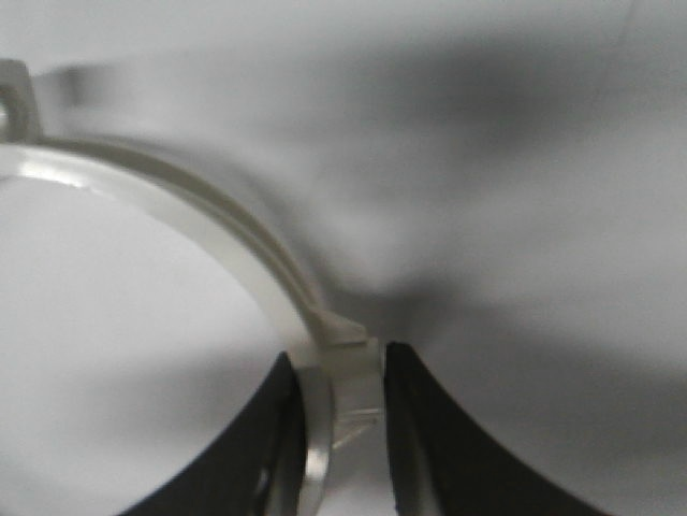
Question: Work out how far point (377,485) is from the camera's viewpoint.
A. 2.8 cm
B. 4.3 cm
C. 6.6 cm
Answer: C

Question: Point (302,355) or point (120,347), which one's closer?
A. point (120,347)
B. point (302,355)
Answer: B

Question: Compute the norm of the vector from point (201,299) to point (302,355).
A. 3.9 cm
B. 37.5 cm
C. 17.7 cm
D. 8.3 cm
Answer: A

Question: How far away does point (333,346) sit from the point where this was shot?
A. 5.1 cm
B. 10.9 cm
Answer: B

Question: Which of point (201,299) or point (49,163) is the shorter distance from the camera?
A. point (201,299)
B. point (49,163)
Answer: B

